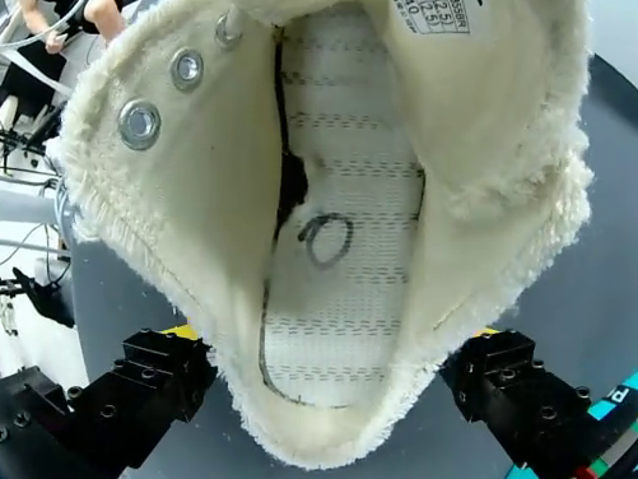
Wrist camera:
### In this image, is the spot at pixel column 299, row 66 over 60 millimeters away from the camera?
yes

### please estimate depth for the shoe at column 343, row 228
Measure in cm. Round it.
The shoe at column 343, row 228 appears at a camera distance of 12 centimeters.

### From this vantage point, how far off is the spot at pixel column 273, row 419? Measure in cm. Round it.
Looking through the camera, the spot at pixel column 273, row 419 is about 10 centimeters away.

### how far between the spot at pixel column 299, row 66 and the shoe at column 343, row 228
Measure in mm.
Between the spot at pixel column 299, row 66 and the shoe at column 343, row 228, the distance is 89 millimeters.

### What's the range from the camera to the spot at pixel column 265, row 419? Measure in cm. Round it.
Along the camera's viewing axis, the spot at pixel column 265, row 419 is 9 centimeters out.

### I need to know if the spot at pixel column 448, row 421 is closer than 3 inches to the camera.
no

